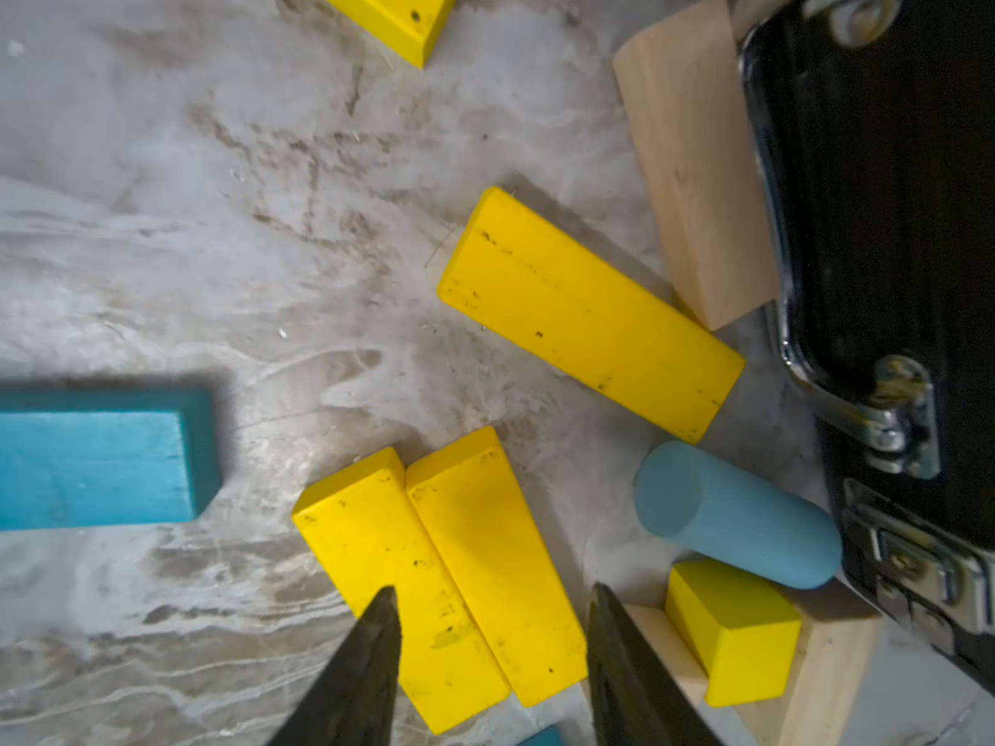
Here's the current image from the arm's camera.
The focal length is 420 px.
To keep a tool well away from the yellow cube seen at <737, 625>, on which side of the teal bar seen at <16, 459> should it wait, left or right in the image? left
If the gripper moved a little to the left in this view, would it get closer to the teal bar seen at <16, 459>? yes
